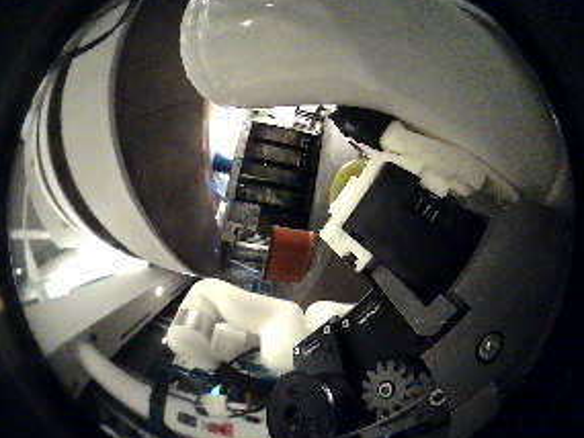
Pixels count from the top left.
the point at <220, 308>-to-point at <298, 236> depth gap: 2.60 metres
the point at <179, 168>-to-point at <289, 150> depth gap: 1.57 metres
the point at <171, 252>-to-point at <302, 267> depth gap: 1.07 metres
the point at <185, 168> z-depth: 2.00 metres
